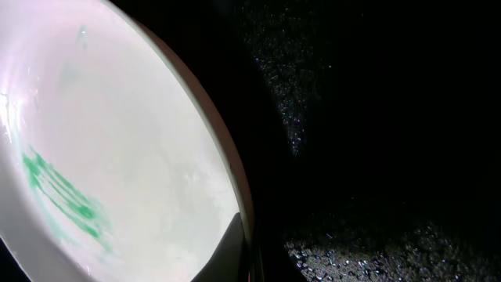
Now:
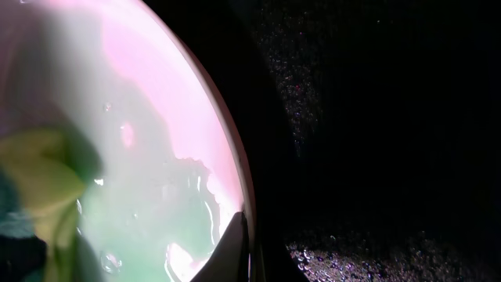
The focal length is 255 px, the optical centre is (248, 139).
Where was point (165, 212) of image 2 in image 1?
[141, 228]
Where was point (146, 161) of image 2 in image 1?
[118, 181]
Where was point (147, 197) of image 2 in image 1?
[123, 214]
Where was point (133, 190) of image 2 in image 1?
[111, 208]
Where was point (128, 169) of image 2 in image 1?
[104, 188]
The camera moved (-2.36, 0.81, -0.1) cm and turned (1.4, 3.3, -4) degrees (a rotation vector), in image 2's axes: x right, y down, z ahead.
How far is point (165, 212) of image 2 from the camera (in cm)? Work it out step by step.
In image 1: (141, 228)
Lens distortion: small
Without the rotation = (141, 228) rotated by (-1.4, -3.3, 4) degrees = (116, 229)
Shift in x = 116 - 165 = -49 px
Pixels from centre = 116 - 248 = -132 px
Depth = (focal length × move right - pixels from centre × move ahead) / shift = (255 × (-2.36) - (-132) × (-0.1)) / (-49) = (-601.8 - 13.2) / (-49) = -615 / (-49) = 12.6 cm
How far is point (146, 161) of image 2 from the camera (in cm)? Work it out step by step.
In image 1: (118, 181)
Lens distortion: small
Without the rotation = (118, 181) rotated by (-1.4, -3.3, 4) degrees = (95, 179)
Shift in x = 95 - 146 = -51 px
Pixels from centre = 95 - 248 = -153 px
Depth = (focal length × move right - pixels from centre × move ahead) / shift = (255 × (-2.36) - (-153) × (-0.1)) / (-51) = (-601.8 - 15.3) / (-51) = -617.1 / (-51) = 12.1 cm
